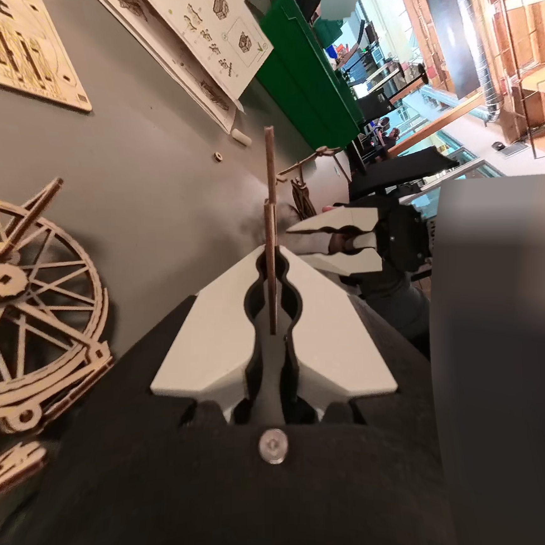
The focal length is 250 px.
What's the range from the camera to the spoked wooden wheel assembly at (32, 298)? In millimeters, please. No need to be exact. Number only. 94
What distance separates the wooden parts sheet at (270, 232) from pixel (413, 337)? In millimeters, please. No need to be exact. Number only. 389
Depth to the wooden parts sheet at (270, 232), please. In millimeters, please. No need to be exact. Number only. 109
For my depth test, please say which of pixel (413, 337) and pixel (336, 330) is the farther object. pixel (413, 337)
